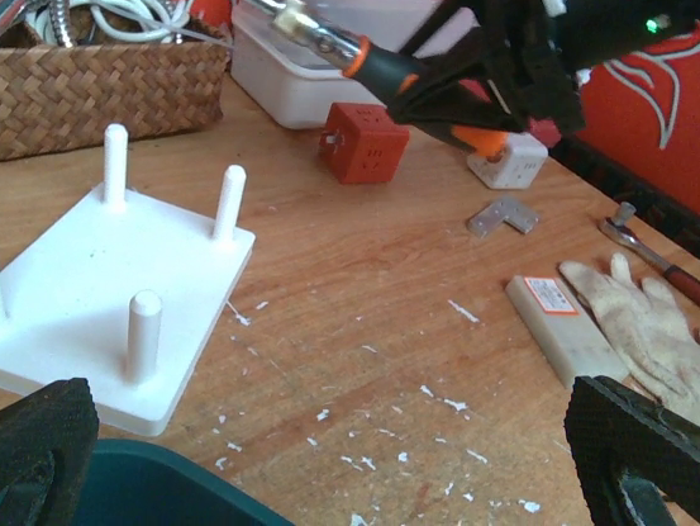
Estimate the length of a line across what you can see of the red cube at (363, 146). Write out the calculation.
Actual span ≈ 7.6 cm
Endpoints: (363, 104), (363, 183)
Span in the image = 183 - 104 = 79 px
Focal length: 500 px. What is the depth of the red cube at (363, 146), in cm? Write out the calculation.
Distance = focal length × actual span / span in the image = 500 × 7.6 / 79 = 48.1 cm
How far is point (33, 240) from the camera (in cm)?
31.8
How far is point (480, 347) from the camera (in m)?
0.356
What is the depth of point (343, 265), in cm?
38.6
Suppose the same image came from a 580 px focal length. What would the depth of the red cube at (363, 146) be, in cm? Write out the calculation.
Distance = focal length × actual span / span in the image = 580 × 7.6 / 79 = 55.8 cm
